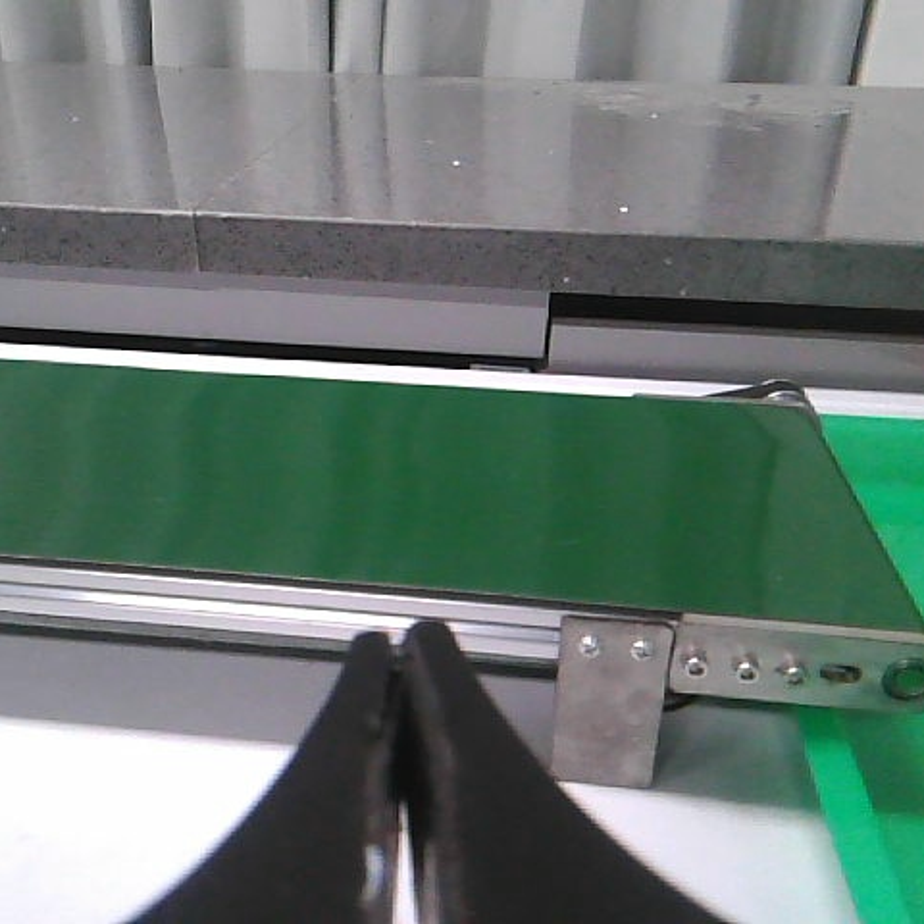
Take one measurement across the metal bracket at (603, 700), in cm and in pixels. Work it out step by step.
Real size ≈ 3.3 cm
Edges: (557, 697), (663, 705)
Size in pixels = √((663 - 557)² + (705 - 697)²) = 106 px
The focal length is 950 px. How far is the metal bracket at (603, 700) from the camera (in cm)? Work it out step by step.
Depth = focal length · real size / size in pixels = 950 · 3.3 / 106 = 29.6 cm
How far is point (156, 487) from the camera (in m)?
0.356
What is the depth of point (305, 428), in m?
0.398
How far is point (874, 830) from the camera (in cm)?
27.1
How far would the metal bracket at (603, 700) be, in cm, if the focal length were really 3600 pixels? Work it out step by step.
Depth = focal length · real size / size in pixels = 3600 · 3.3 / 106 = 112.1 cm
